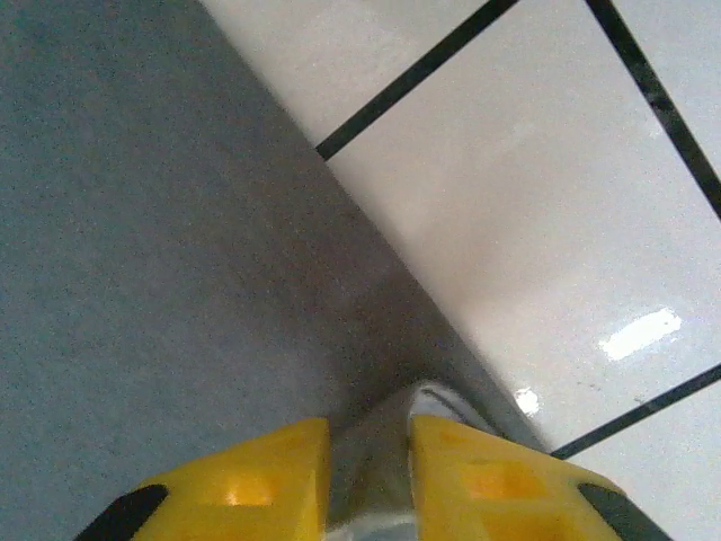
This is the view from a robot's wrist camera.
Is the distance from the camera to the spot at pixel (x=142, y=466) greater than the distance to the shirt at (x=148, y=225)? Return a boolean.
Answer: True
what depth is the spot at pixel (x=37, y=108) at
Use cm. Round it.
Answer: 11 cm.
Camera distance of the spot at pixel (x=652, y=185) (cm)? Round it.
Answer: 10 cm.
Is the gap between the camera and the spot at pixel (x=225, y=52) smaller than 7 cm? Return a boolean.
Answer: False
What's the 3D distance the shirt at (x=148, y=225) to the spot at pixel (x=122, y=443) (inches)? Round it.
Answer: 3 in.
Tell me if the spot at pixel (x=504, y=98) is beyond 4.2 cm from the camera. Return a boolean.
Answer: True
